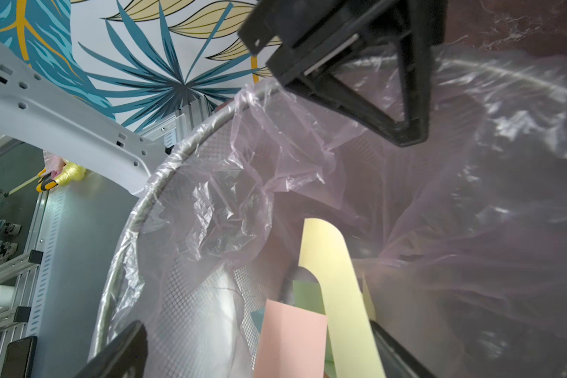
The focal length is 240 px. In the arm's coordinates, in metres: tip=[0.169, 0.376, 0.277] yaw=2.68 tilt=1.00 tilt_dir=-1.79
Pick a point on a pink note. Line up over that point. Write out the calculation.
Pink note: at (288, 356)
Spot straight below the gripper: (303, 333)
Gap right in the picture ≈ -0.012 m
Gap up in the picture ≈ -0.015 m
Picture right, in the arm's axes = (cos(yaw), sin(yaw)) = (cos(2.68), sin(2.68)) = (-0.895, 0.445)
Picture up, in the arm's axes = (-sin(yaw), cos(yaw)) = (-0.445, -0.895)
Move = gap right × picture right + gap up × picture up = -0.012 × (-0.895, 0.445) + (-0.015) × (-0.445, -0.895) = (0.017, 0.008) m
Goal = tip + move = (0.169, 0.376) + (0.017, 0.008) = (0.186, 0.384) m
Distance to move = √(0.017² + 0.008²) = 0.019 m
Already lined up (within 0.02 m)? 0.019 < 0.02, so yes
